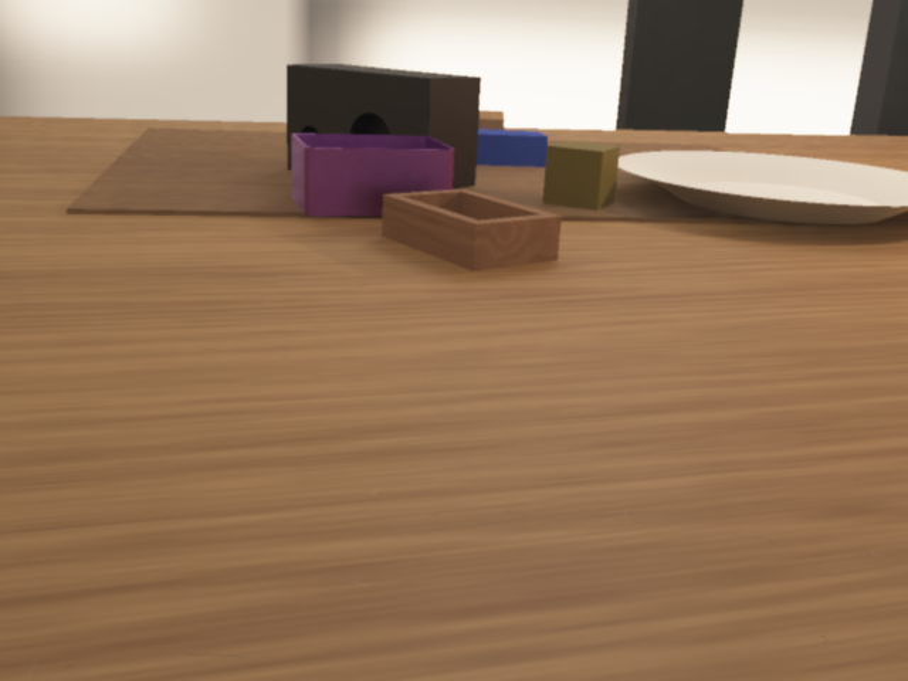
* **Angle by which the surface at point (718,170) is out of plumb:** 71°
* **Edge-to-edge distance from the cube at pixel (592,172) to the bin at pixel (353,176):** 70 mm
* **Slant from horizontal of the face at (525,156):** 90°
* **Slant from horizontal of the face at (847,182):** 20°
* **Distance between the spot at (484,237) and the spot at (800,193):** 334 mm
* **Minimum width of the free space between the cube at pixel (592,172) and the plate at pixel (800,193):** 8 mm
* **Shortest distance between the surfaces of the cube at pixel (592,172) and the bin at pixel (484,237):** 92 mm
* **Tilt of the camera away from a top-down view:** 72°
